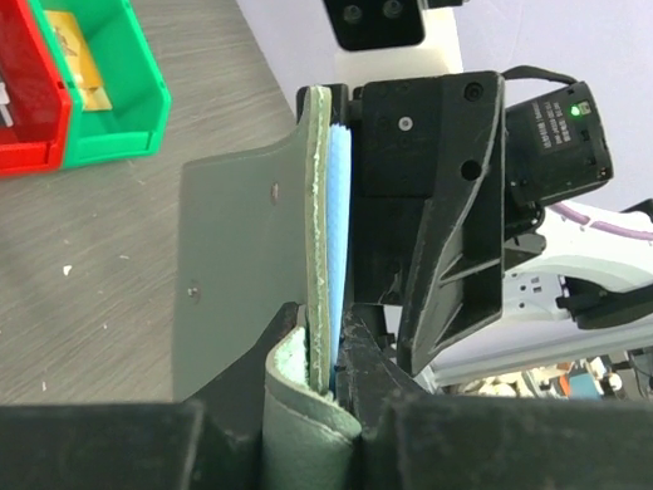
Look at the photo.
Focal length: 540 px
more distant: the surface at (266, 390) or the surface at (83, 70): surface at (83, 70)
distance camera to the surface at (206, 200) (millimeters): 182
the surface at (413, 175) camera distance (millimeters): 233
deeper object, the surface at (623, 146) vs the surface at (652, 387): surface at (652, 387)
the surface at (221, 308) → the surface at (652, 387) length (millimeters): 1088
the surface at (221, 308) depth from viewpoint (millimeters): 170
